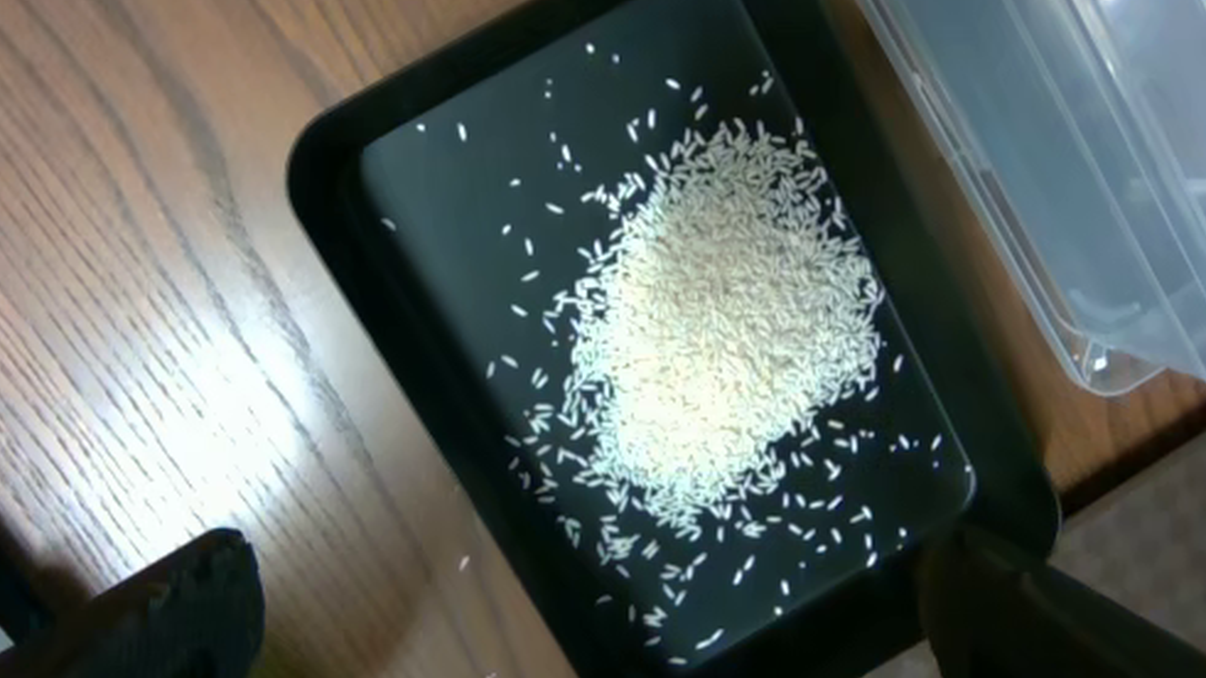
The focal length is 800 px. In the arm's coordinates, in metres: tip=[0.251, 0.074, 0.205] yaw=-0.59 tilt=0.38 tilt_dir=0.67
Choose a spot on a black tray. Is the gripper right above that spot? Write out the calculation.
Black tray: pixel (696, 6)
Where the gripper would land: (514, 318)
Gap right in the image ≈ 0.067 m
Gap up in the image ≈ 0.118 m
Image right, in the arm's axes = (cos(yaw), sin(yaw)) = (cos(-0.59), sin(-0.59)) = (0.831, -0.556)
Image up, in the arm's axes = (-sin(yaw), cos(yaw)) = (0.556, 0.831)
Move = gap right * image right + gap up * image up = 0.067 * (0.831, -0.556) + 0.118 * (0.556, 0.831) = (0.121, 0.061) m
New position = tip + move = (0.251, 0.074) + (0.121, 0.061) = (0.372, 0.135) m
Length of the move = sqrt(0.121^2 + 0.061^2) = 0.136 m
Lined up (within 0.02 m)? 0.136 >= 0.02, so no
